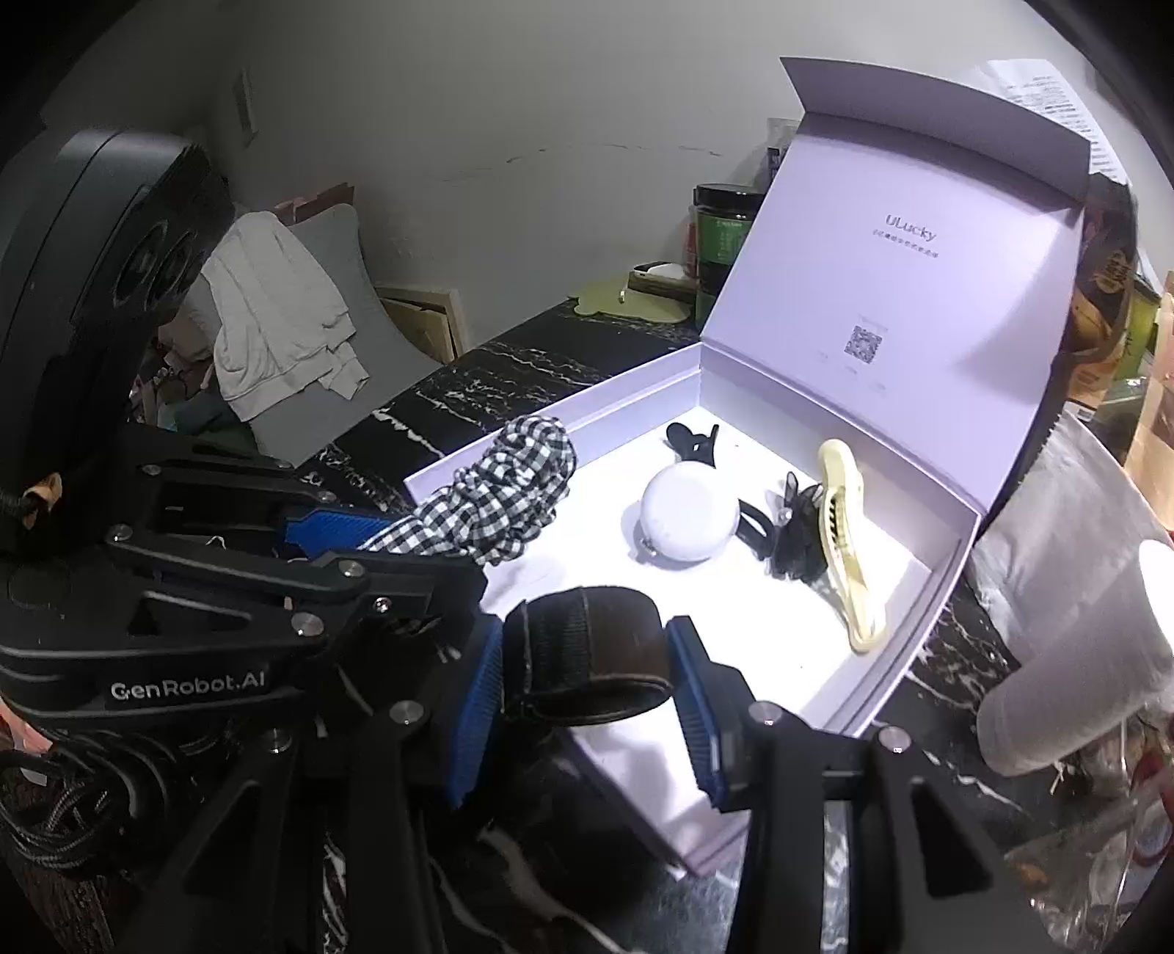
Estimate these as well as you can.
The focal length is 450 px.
Operator: To bring the white garment located at 275,315 to the open lilac box located at 946,580, is the motion to the right or to the left in the image?
Robot: right
Operator: quick one: in the image, would the black-and-white checked scrunchie go down or up to get to the white garment located at 275,315?
Robot: up
Operator: which way must the cream hair clip travel sideways to end up centred in the photo?
Robot: left
Operator: If the robot picked up the black-and-white checked scrunchie, which horizontal direction would it need to carry it to reach the open lilac box located at 946,580?
Robot: right
Operator: Relative to where the white garment located at 275,315 is in the frame, is the cream hair clip up or down?
Robot: down
Operator: Is the white round case located at 689,513 wider than what fits between fingers that open to 7 centimetres? Answer yes or no.
Robot: No.
